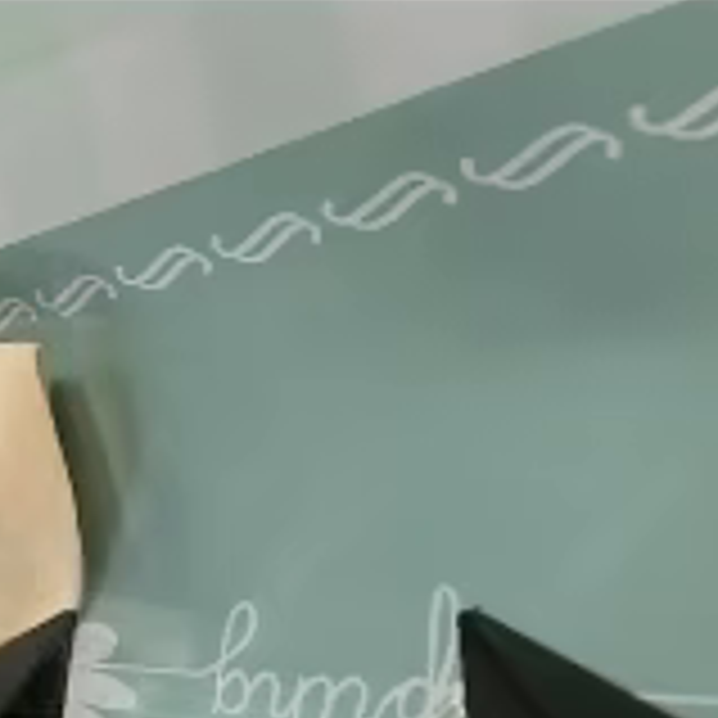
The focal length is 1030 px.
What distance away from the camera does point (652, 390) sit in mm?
204

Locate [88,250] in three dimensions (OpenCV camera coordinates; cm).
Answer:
(-7.4, -3.0, 28.0)

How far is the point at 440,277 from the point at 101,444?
0.418 feet

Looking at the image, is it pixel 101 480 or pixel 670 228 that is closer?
pixel 670 228

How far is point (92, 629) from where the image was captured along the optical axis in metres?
0.325

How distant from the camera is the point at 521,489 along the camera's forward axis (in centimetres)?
22.6

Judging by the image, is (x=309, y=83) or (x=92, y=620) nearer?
(x=309, y=83)

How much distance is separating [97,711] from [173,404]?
0.126 meters

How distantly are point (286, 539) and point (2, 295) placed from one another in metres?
0.117

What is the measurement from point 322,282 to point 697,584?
4.03 inches

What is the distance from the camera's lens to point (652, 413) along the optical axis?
205 millimetres

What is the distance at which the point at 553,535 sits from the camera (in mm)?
224

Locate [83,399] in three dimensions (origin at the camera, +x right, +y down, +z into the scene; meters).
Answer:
(-0.081, 0.012, 0.299)

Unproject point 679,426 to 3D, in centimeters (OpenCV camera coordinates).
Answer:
(6.1, 1.3, 20.3)

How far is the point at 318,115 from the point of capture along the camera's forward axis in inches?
9.05

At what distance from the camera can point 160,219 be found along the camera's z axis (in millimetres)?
263

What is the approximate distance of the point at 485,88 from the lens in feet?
0.682

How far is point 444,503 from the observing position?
237 millimetres

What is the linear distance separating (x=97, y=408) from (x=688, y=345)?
169 mm

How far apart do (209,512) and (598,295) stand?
0.128 meters

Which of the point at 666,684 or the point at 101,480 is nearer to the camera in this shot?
the point at 666,684
